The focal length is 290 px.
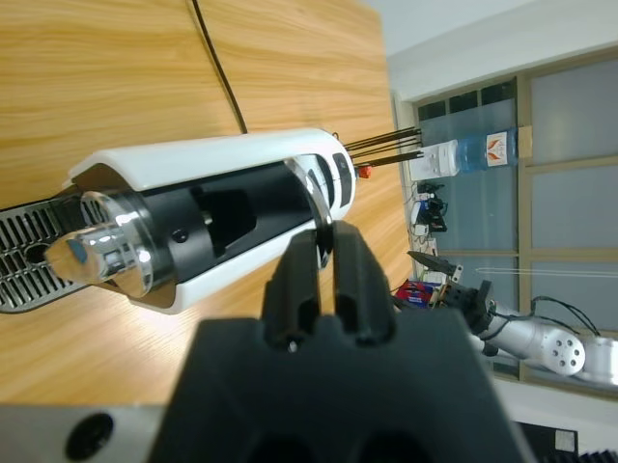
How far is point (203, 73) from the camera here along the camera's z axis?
1.266ft

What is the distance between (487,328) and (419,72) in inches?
85.09

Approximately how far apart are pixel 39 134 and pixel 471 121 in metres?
2.452

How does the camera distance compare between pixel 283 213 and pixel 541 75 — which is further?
pixel 541 75

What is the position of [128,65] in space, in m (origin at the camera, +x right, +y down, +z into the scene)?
(-0.207, -0.205, 0.314)

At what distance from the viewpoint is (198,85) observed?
381 millimetres

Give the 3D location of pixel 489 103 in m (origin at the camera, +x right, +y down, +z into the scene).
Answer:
(1.211, -1.023, 1.991)

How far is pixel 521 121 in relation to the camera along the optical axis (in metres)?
1.837

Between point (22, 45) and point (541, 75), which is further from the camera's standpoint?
point (541, 75)

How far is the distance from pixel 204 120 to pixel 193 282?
1.017 feet

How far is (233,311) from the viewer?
17.10 inches

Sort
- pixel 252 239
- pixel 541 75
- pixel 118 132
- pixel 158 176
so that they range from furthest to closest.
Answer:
pixel 541 75 > pixel 118 132 > pixel 252 239 > pixel 158 176

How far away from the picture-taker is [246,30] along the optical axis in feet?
1.443

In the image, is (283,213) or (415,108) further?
(415,108)

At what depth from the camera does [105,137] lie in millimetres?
300

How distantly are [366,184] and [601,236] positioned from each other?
6.600ft

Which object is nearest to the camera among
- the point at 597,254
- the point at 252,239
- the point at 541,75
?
the point at 252,239

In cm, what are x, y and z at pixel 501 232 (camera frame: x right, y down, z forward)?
(139.0, -12.8, 214.0)

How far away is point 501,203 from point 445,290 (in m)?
2.044

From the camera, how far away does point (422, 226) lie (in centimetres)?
223.8

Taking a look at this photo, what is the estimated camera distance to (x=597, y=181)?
1.733 metres

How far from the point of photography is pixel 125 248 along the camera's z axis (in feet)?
0.503

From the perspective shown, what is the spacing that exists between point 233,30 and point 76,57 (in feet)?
0.747
